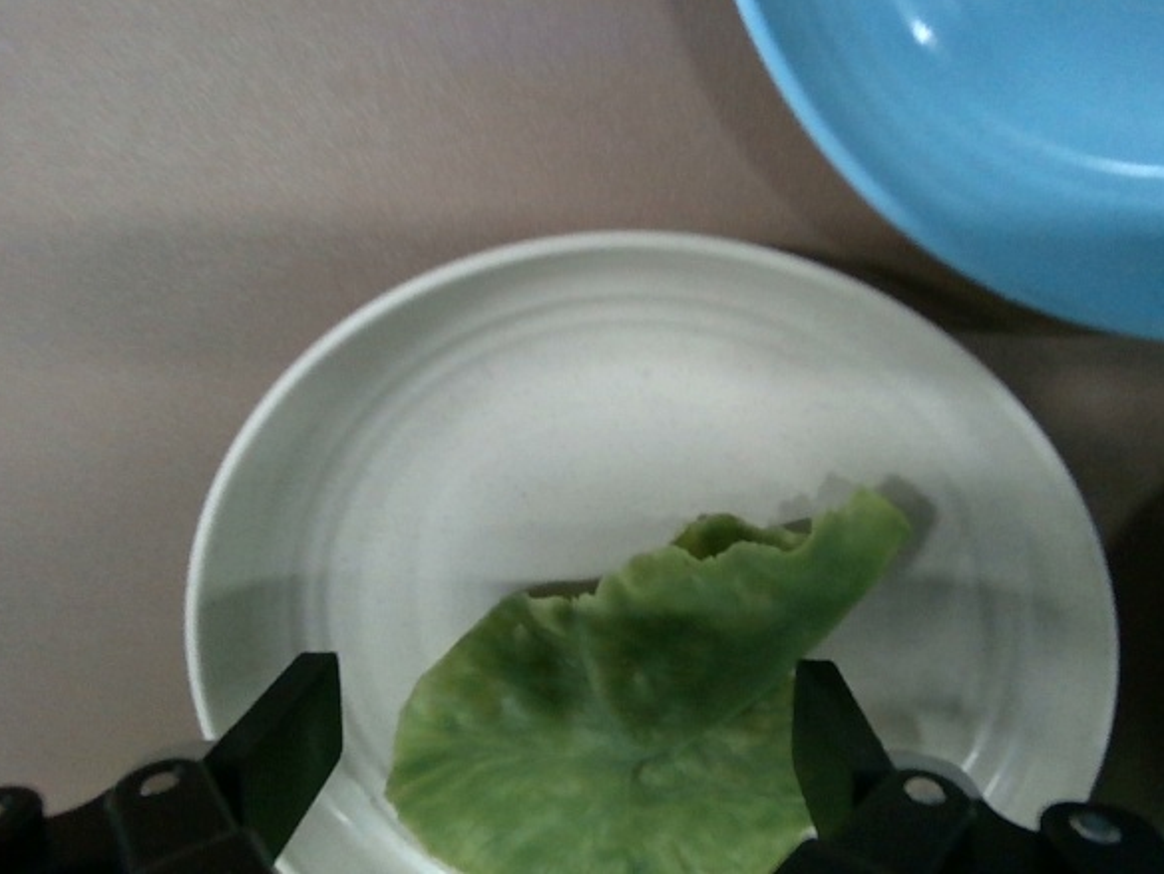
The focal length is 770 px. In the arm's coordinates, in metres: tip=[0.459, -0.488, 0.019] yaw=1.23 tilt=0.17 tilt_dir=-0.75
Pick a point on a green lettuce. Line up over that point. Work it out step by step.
Green lettuce: pixel (651, 715)
Going straight down, the gripper lands at: (573, 674)
Gap right in the picture ≈ 0.018 m
Gap up in the picture ≈ -0.005 m
Picture right, in the arm's axes = (cos(yaw), sin(yaw)) = (cos(1.23), sin(1.23)) = (0.334, 0.942)
Picture up, in the arm's axes = (-sin(yaw), cos(yaw)) = (-0.942, 0.334)
Move = gap right × picture right + gap up × picture up = 0.018 × (0.334, 0.942) + (-0.005) × (-0.942, 0.334) = (0.011, 0.015) m
New position = tip + move = (0.459, -0.488) + (0.011, 0.015) = (0.470, -0.473) m
Length of the move = √(0.011² + 0.015²) = 0.019 m
Lined up already (within 0.02 m)? 0.019 < 0.02, so yes
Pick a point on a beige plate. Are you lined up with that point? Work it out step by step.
Beige plate: pixel (572, 397)
Going straight down, the gripper lands at: (573, 674)
Gap right in the picture ≈ 0.001 m
Gap up in the picture ≈ 0.061 m
Picture right, in the arm's axes = (cos(yaw), sin(yaw)) = (cos(1.23), sin(1.23)) = (0.334, 0.942)
Picture up, in the arm's axes = (-sin(yaw), cos(yaw)) = (-0.942, 0.334)
Move = gap right × picture right + gap up × picture up = 0.001 × (0.334, 0.942) + 0.061 × (-0.942, 0.334) = (-0.057, 0.021) m
New position = tip + move = (0.459, -0.488) + (-0.057, 0.021) = (0.402, -0.467) m
Length of the move = √((-0.057)² + 0.021²) = 0.061 m
Lined up (within 0.02 m)? 0.061 ≥ 0.02, so no
